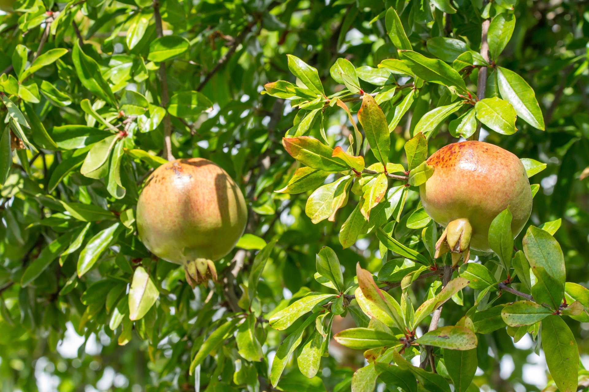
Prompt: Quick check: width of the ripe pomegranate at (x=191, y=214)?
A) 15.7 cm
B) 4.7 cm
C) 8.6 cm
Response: C) 8.6 cm

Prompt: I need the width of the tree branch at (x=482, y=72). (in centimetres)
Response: 0.5 cm.

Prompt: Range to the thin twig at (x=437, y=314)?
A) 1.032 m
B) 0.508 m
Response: B) 0.508 m

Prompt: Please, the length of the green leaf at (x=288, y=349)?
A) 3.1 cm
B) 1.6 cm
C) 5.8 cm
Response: C) 5.8 cm

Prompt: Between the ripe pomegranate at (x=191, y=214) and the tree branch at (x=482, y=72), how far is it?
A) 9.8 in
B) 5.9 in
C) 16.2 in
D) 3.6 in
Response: A) 9.8 in

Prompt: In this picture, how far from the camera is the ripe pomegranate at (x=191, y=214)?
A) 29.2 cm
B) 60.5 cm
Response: B) 60.5 cm

